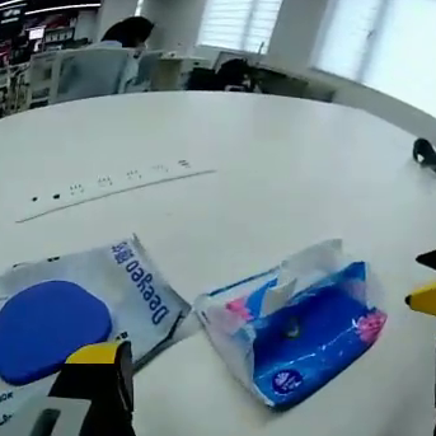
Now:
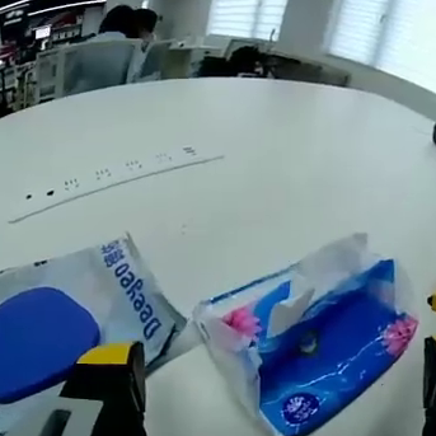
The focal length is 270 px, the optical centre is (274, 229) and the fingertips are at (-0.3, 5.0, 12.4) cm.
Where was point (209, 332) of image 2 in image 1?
[209, 318]
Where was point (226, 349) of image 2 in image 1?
[223, 333]
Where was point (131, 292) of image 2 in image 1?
[141, 285]
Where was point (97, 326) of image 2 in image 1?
[109, 314]
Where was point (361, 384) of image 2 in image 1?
[339, 365]
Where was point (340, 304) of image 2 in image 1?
[318, 296]
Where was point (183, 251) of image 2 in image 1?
[183, 251]
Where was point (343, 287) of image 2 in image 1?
[321, 283]
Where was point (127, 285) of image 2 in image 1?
[138, 279]
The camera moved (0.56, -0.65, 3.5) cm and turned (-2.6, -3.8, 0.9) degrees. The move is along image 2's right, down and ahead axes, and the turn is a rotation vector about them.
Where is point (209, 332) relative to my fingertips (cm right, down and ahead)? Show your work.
Match in image 1: (209, 318)
Lens distortion: significant, but it mostly cancels in the depth
Corrected for the turn = (209, 318) rotated by (2.6, 3.8, -0.9) degrees = (230, 304)
Parallax in y = 304 − 332 = -28 px
Pixels from centre = 304 − 229 = 75 px
Depth = (focal length × move down − pixels from centre × move ahead) ÷ parallax = (270 × (-0.65) − 75 × 3.5) ÷ (-28) = (-175.5 − 262.5) ÷ (-28) = -438 ÷ (-28) = 15.6 cm
Right of the camera ≈ -4.1 cm
Down from the camera ≈ 6.4 cm
From the fingertips = (right, down, depth) − fingertips = (-4.1, 6.4, 15.6) − (-0.3, 5.0, 12.4) = (-3.8, 1.4, 3.2) cm
Would closing now pinch that exact spot? no
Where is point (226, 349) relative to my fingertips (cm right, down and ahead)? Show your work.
Match in image 1: (223, 333)
Lens distortion: too large to triangulate
Depth ≈ 13.9 cm
Right of the camera ≈ -2.7 cm
Down from the camera ≈ 6.7 cm
From the fingertips = (right, down, depth) − fingertips = (-2.7, 6.7, 13.9) − (-0.3, 5.0, 12.4) = (-2.4, 1.7, 1.5) cm
Would closing now pinch that exact spot? maybe
